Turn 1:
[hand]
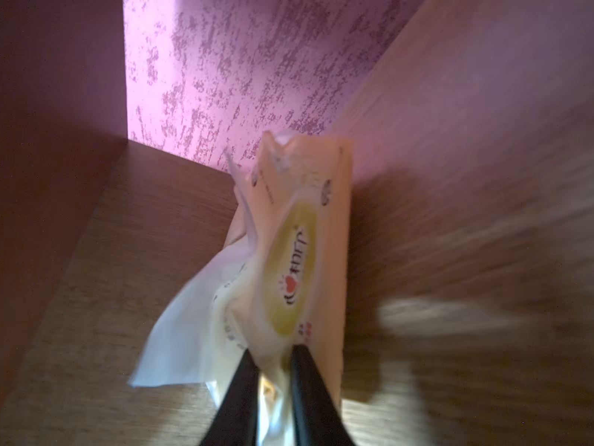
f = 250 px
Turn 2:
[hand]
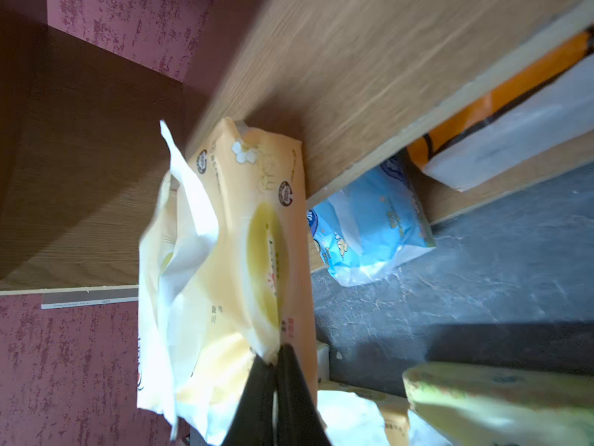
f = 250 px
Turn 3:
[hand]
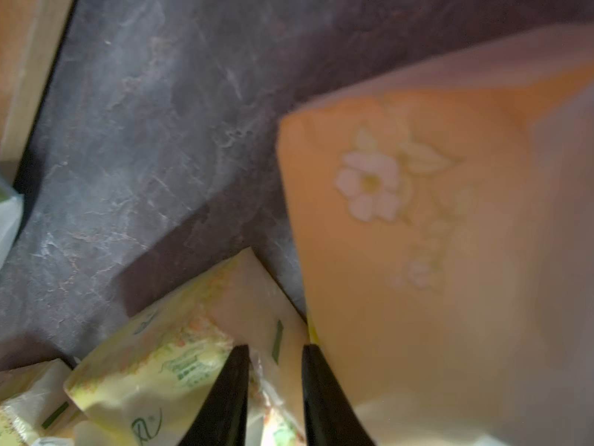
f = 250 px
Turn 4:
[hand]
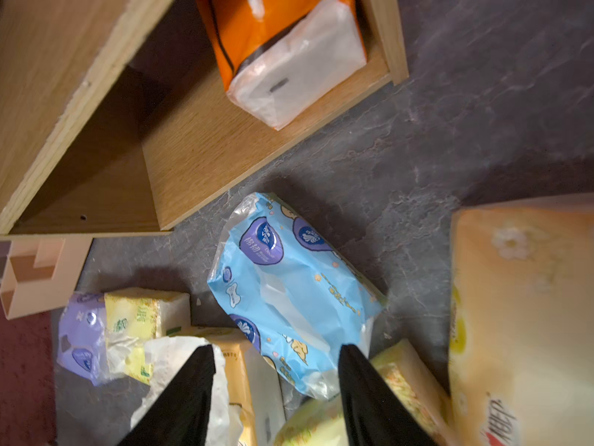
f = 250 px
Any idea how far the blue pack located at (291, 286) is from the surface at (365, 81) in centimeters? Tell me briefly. ~15.8 cm
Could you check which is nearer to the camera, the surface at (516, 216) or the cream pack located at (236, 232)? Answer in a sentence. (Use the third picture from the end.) Pretty sure it's the cream pack located at (236, 232).
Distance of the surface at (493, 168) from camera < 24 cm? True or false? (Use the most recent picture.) true
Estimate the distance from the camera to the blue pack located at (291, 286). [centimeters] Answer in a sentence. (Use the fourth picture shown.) I'd estimate 19.4 cm.
